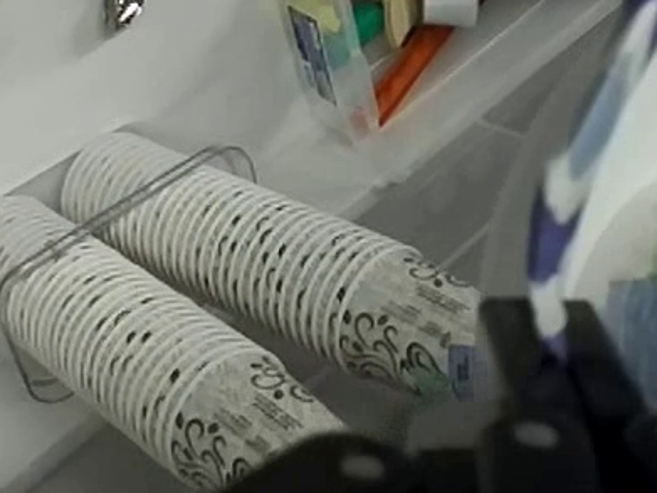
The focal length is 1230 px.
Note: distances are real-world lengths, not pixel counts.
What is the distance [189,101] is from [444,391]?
36.5cm

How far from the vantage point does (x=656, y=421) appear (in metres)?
0.132

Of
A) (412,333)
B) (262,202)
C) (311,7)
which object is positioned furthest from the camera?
(311,7)

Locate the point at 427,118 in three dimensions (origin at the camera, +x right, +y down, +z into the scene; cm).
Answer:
(8.4, -10.9, 105.8)

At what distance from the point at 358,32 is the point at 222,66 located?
0.126 meters

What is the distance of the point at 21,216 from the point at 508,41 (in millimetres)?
489

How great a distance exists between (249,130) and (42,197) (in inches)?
8.05

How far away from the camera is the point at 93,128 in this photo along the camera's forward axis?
0.907 meters

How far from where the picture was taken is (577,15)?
1.127 m

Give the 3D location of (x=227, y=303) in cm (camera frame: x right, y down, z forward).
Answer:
(-6.5, 3.7, 79.3)

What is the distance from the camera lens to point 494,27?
1.125 meters

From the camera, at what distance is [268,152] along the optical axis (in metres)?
1.042

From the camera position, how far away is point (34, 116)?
0.869 metres

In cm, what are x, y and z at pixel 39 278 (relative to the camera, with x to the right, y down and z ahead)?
(-18.5, 2.0, 78.5)

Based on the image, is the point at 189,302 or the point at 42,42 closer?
the point at 189,302

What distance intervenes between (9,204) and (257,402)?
11.45 inches

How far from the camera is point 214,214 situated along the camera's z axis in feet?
2.670

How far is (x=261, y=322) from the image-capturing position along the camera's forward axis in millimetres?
782

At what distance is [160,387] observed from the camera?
0.693 metres

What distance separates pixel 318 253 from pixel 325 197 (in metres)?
0.251

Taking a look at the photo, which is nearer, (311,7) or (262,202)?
(262,202)

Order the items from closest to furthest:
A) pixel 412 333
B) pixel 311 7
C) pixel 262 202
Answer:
pixel 412 333 < pixel 262 202 < pixel 311 7
